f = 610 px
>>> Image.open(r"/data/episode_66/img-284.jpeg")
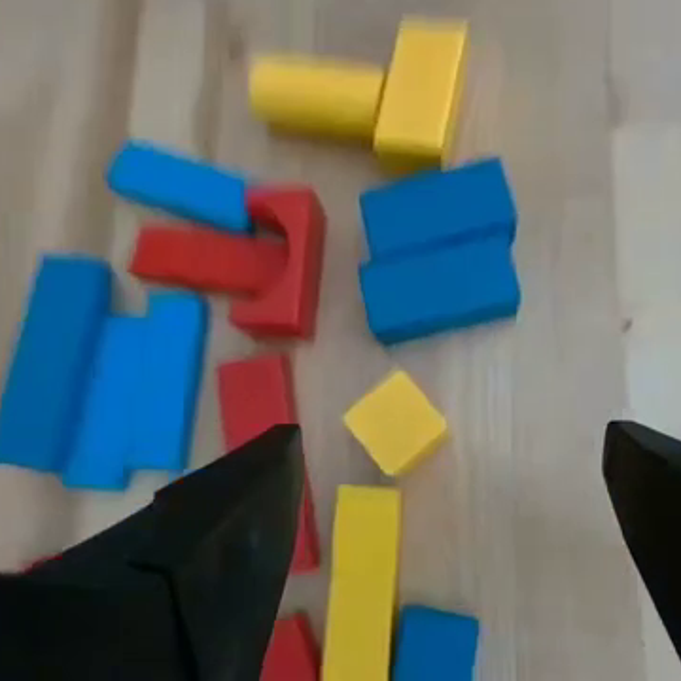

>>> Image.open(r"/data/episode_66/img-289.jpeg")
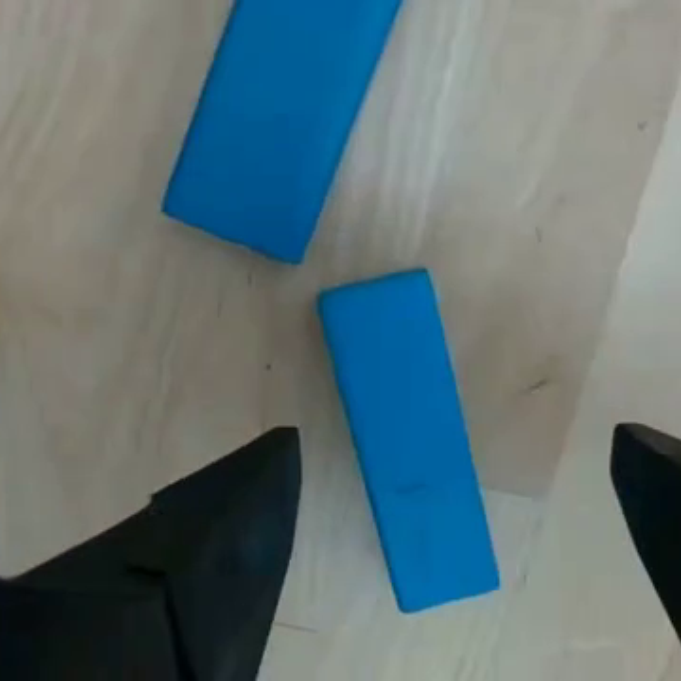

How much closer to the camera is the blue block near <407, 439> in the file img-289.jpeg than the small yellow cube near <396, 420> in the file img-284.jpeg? 101 millimetres
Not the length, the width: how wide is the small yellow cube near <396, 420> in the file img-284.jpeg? 30 millimetres
